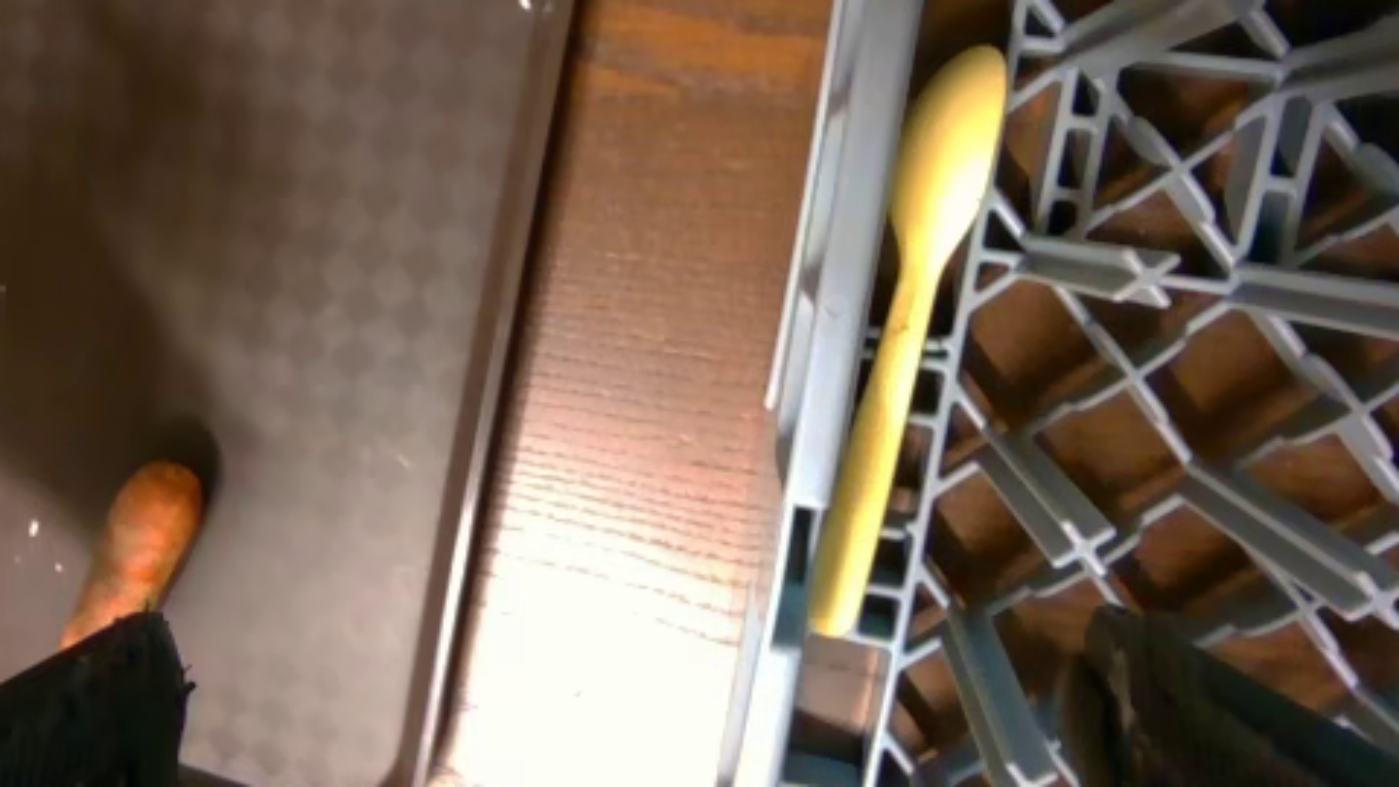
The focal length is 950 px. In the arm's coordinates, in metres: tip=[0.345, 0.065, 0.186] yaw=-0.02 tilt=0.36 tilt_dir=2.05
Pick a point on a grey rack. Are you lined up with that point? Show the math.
Grey rack: at (1231, 263)
Going straight down, the gripper lands at: (726, 387)
Error right in the picture ≈ 0.128 m
Error up in the picture ≈ 0.040 m
Picture right, in the arm's axes = (cos(yaw), sin(yaw)) = (cos(-0.02), sin(-0.02)) = (1.000, -0.020)
Picture up, in the arm's axes = (-sin(yaw), cos(yaw)) = (0.020, 1.000)
Move = error right × picture right + error up × picture up = 0.128 × (1.000, -0.020) + 0.040 × (0.020, 1.000) = (0.129, 0.037) m
Goal = tip + move = (0.345, 0.065) + (0.129, 0.037) = (0.474, 0.102) m
Length of the move = √(0.129² + 0.037²) = 0.134 m
Lined up (within 0.02 m)? 0.134 ≥ 0.02, so no
